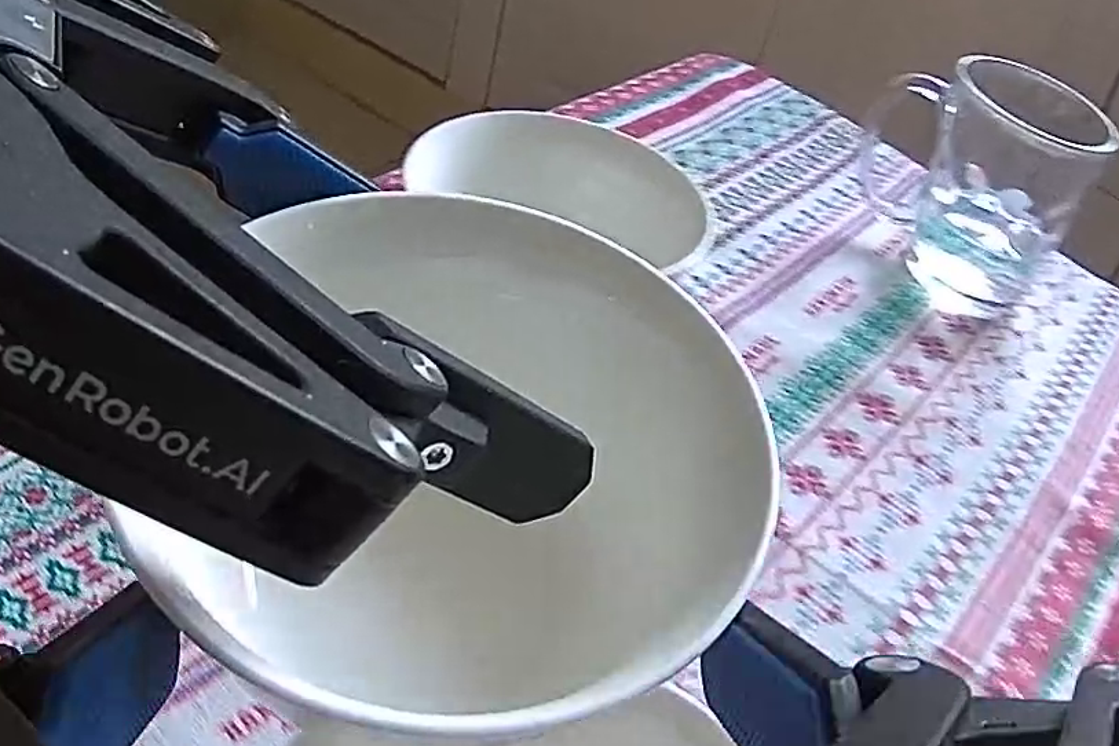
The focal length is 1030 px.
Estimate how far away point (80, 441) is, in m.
0.083
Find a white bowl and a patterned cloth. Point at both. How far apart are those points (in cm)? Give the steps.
White bowl: pixel (596, 176), depth ≈ 38.8 cm
Patterned cloth: pixel (1016, 500), depth ≈ 33.5 cm
Difference across the image ≈ 19.6 cm
Depth difference = 38.8 - 33.5 = 5.3 cm
Distance = sqrt(difference across the image^2 + depth difference^2) = sqrt(19.6^2 + 5.3^2) = 20.3 cm
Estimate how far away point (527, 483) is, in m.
0.145
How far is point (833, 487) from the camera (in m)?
0.332
